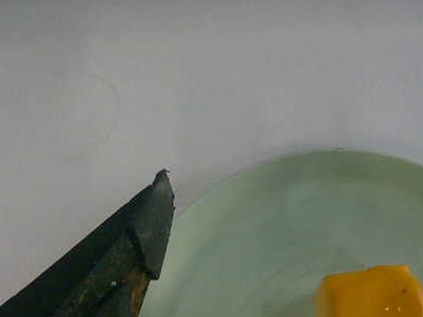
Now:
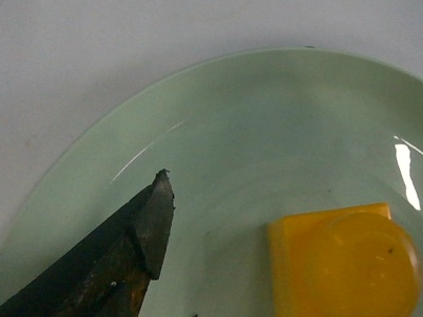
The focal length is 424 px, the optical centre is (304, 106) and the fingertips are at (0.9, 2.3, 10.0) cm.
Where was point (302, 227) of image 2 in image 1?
[338, 284]
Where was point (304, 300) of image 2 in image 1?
out of view
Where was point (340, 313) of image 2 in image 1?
out of view
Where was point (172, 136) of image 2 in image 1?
[233, 226]
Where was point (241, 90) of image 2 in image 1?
[286, 186]
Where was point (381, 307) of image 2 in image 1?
out of view
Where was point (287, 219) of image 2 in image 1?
[327, 277]
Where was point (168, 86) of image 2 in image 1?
[227, 187]
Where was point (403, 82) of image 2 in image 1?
[415, 172]
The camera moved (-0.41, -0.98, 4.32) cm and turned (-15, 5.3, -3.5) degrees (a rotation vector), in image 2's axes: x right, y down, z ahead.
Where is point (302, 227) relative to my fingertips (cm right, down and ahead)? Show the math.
Same point in image 1: (338, 284)
Lens distortion: small
With the camera's turn undone = (338, 284) rotated by (15, -5.3, 3.5) degrees = (291, 164)
Shift in y = 164 - 227 = -63 px
Pixels from centre = 164 - 106 = 58 px
Depth = (focal length * move down - pixels from centre * move ahead) / shift = (424 * (-0.98) - 58 * 4.32) / (-63) = (-415.52 - 250.56) / (-63) = -666.08 / (-63) = 10.6 cm
Right of the camera = (x - centre x) * depth / focal length = (302 - 304) * 10.6 / 424 = 0.0 cm
Down from the camera = (y - centre y) * depth / focal length = (227 - 106) * 10.6 / 424 = 3.0 cm
Offset = (right, down, depth) - fingertips = (0.0, 3.0, 10.6) - (0.9, 2.3, 10.0) = (-0.9, 0.7, 0.6) cm
Would closing now pinch that exact spot? yes
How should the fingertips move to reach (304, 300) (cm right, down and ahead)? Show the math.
Same point in image 1: out of view, so can't triangulate
Depth by eye ~ 9.5 cm
Right of the camera = (x - centre x) * depth / focal length = (304 - 304) * 9.5 / 424 = 0.0 cm
Down from the camera = (y - centre y) * depth / focal length = (300 - 106) * 9.5 / 424 = 4.3 cm
Offset = (right, down, depth) - fingertips = (0.0, 4.3, 9.5) - (0.9, 2.3, 10.0) = (-0.9, 2.0, -0.5) cm
Would closing now pinch that exact spot? maybe
